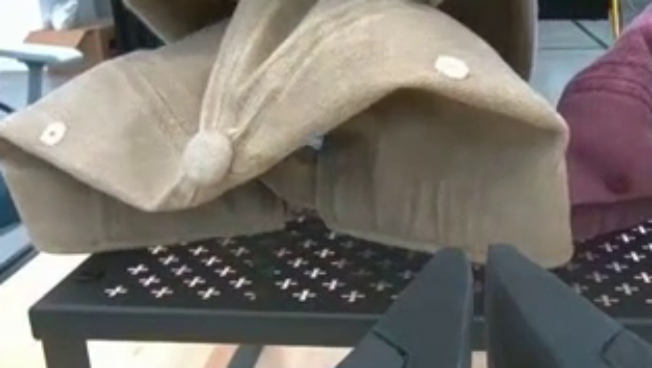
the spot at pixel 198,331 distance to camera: 24 cm
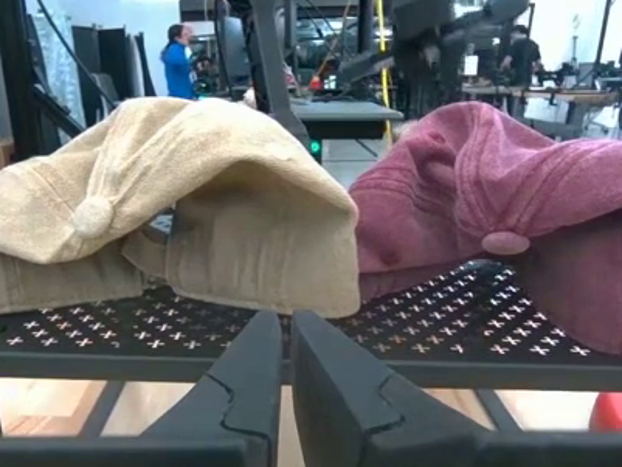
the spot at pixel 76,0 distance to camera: 375 cm
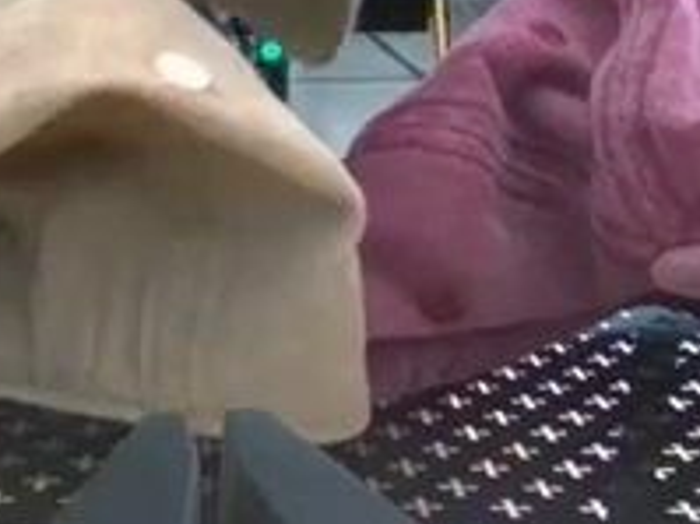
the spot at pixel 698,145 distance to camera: 25 cm
